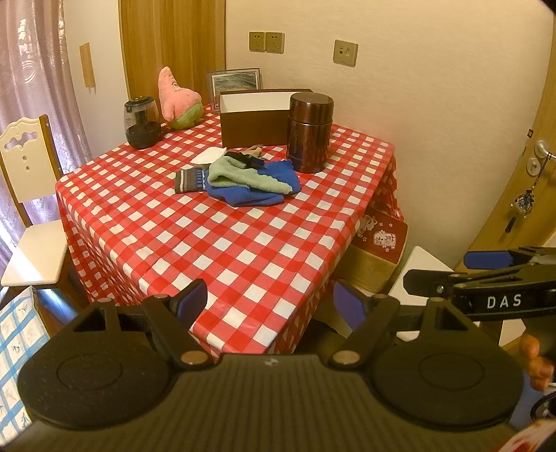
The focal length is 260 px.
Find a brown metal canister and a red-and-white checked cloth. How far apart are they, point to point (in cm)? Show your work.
Brown metal canister: pixel (309, 132), depth: about 58.9 cm
Red-and-white checked cloth: pixel (215, 243), depth: about 47.6 cm
Offset in the image plane: about 31.9 cm
Depth offset = 58.9 - 47.6 = 11.3 cm
Straight-line distance = sqrt(offset in the image plane^2 + depth offset^2) = sqrt(31.9^2 + 11.3^2) = 33.8 cm
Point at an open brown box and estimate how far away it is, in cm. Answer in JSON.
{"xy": [255, 118], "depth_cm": 70.2}
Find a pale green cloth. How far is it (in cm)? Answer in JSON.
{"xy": [243, 176], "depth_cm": 55.9}
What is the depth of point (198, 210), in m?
0.544
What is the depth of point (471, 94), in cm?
56.5
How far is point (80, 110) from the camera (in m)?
1.102
